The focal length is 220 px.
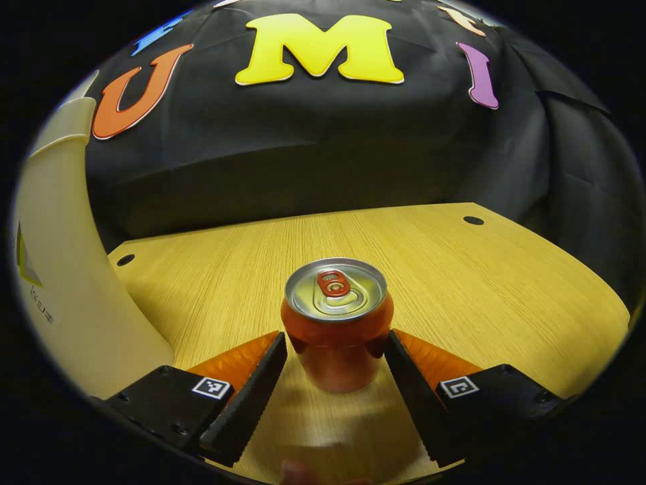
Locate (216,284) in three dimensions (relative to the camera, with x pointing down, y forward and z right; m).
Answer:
(0.064, 0.266, -0.148)

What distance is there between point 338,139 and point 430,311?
14.13 inches

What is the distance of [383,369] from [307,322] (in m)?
0.10

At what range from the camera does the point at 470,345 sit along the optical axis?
0.460ft

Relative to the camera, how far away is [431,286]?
22.4 cm

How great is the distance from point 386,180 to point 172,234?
0.52 metres

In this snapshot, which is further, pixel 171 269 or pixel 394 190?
pixel 394 190

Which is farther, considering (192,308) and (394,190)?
(394,190)

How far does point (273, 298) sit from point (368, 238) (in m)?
0.19

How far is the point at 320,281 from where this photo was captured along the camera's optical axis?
10.8 cm

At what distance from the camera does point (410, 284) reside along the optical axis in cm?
23.3

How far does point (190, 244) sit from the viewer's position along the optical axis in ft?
1.25

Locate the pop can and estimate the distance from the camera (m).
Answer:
(337,323), 0.088 m

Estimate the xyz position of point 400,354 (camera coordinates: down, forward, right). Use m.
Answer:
(0.073, 0.101, 0.043)

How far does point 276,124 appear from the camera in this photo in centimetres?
32.9

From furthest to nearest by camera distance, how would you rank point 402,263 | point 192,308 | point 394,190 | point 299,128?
point 394,190
point 299,128
point 402,263
point 192,308

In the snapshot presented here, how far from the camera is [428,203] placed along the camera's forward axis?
0.49 meters

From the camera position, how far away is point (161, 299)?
23.0 cm
